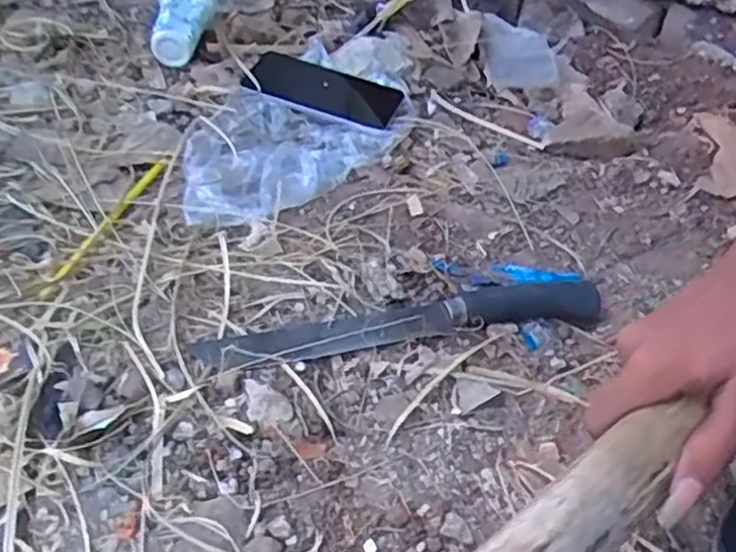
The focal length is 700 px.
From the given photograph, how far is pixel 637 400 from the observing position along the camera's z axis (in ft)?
1.14

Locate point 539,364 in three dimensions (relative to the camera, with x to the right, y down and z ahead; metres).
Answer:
(0.124, 0.064, 0.508)

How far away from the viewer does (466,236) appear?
60.0 cm

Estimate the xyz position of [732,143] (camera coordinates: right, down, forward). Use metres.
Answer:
(0.360, -0.131, 0.688)

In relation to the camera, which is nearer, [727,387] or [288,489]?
[727,387]

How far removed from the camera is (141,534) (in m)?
0.38

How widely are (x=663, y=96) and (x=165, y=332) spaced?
2.053 ft

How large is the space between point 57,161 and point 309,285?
274 millimetres

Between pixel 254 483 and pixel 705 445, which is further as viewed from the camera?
pixel 254 483

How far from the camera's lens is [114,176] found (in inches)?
24.15

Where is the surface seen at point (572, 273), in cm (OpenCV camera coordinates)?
(16.7, -0.2, 57.1)

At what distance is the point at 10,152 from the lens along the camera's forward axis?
63.0 centimetres

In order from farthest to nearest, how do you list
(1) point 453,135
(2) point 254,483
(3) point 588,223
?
1. (1) point 453,135
2. (3) point 588,223
3. (2) point 254,483

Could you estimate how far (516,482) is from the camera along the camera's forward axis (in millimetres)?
424

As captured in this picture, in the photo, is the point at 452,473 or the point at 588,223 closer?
the point at 452,473

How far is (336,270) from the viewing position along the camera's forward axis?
537 millimetres

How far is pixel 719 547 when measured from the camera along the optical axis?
385mm

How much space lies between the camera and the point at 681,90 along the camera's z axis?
81.6 centimetres

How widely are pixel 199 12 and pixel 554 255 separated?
47.0 centimetres

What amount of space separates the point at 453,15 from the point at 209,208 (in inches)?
19.95

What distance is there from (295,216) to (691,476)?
1.224 feet

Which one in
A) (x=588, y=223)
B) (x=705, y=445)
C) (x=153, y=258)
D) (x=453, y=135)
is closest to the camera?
(x=705, y=445)

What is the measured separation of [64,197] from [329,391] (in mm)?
288
